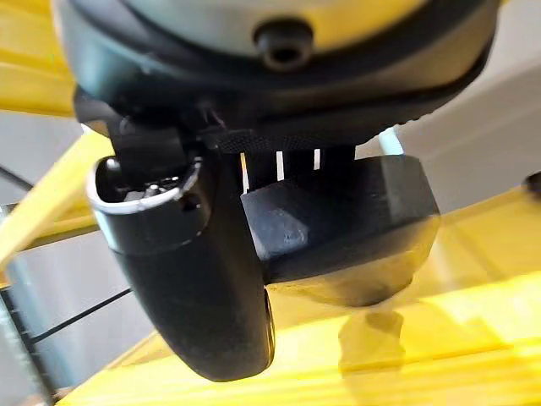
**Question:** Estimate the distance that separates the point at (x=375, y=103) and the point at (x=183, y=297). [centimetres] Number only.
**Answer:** 6.7

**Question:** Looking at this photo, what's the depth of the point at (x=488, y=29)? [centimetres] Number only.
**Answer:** 4.7

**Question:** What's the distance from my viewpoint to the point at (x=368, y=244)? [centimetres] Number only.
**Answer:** 8.8

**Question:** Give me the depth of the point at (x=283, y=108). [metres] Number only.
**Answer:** 0.057

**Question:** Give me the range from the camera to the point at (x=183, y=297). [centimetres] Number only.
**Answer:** 6.7

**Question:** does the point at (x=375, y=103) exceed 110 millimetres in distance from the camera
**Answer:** No.

